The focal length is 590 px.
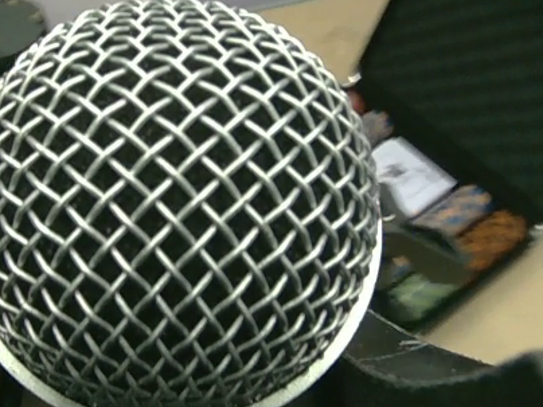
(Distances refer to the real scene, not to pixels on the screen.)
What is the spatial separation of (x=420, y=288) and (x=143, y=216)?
0.581 metres

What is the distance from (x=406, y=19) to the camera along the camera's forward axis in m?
0.718

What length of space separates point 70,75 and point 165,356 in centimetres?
3.5

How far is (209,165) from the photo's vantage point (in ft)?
0.212

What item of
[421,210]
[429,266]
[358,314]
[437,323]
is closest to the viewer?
[358,314]

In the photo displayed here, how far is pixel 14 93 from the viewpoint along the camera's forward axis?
6.9 cm

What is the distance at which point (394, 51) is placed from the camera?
743mm

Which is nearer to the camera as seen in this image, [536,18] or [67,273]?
[67,273]

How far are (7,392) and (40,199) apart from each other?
28 millimetres

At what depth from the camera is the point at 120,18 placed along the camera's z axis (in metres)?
0.072

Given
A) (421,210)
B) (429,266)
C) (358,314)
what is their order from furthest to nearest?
(421,210) > (429,266) > (358,314)

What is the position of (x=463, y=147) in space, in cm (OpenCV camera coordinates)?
(21.9, -6.7, 72.2)

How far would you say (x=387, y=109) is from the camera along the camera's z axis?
76.3cm

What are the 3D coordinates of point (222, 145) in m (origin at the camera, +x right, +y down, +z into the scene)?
(-0.006, -0.007, 0.066)

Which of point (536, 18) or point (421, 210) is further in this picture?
point (421, 210)

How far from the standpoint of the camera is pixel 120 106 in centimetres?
6.5

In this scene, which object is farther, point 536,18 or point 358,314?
point 536,18

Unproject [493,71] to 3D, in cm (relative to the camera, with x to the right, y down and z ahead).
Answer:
(23.7, -14.4, 66.9)

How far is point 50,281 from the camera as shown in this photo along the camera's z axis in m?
0.065

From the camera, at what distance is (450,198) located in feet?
2.243

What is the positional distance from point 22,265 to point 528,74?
664 millimetres
